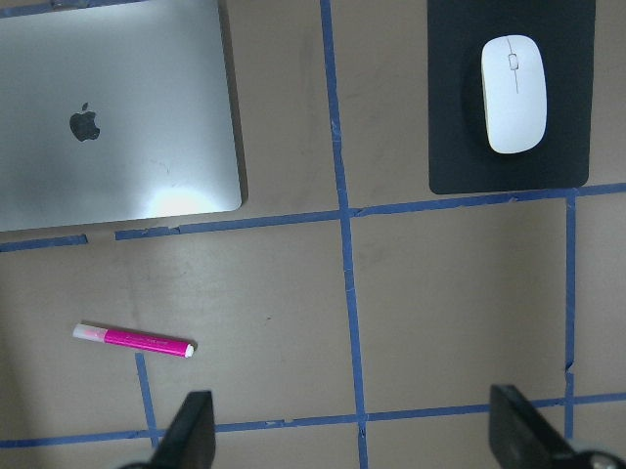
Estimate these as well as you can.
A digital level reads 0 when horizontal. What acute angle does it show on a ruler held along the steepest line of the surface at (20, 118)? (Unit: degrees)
1

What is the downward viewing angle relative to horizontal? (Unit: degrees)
79

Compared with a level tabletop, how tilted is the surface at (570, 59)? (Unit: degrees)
1

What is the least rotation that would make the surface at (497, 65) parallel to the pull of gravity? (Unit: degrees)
78

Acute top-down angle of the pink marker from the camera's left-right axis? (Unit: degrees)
10

